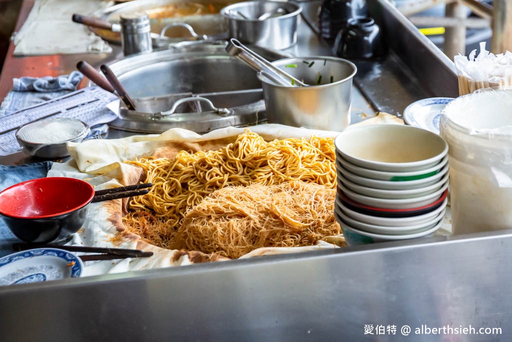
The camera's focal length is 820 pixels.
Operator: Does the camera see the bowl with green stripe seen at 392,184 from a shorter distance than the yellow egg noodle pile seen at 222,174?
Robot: Yes
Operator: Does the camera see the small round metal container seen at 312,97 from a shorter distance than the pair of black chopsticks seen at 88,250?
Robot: No
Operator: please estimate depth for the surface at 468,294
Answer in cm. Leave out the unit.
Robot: 91.6
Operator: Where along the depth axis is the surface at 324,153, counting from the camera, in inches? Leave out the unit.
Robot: 47.2
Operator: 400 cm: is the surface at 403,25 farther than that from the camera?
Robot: No
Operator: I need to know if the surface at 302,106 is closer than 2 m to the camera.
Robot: Yes
